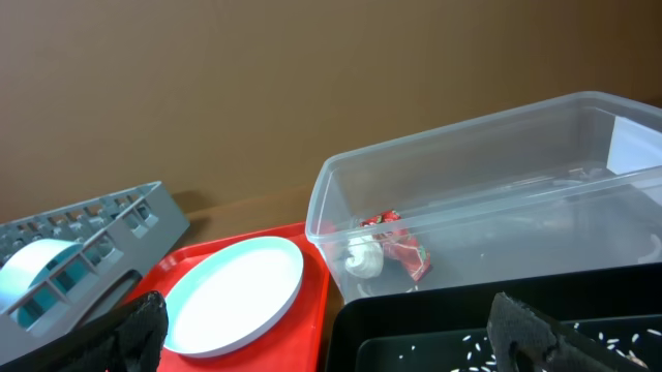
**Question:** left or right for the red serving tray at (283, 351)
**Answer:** It's left for the red serving tray at (283, 351).

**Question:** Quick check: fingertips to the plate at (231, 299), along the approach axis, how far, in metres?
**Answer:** Still 0.240 metres.

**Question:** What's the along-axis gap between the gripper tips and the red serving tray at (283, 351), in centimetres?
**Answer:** Roughly 14.9 centimetres ahead of the tips.

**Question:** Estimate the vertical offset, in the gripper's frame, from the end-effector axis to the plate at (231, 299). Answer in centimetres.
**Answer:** Move 22.5 centimetres down.

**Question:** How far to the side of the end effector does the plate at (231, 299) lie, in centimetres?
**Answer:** 11.9 centimetres left, roughly.

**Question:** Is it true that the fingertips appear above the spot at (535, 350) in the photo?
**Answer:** Yes.

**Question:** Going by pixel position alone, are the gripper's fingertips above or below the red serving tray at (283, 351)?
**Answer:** The gripper's fingertips appear above the red serving tray at (283, 351) in the frame.

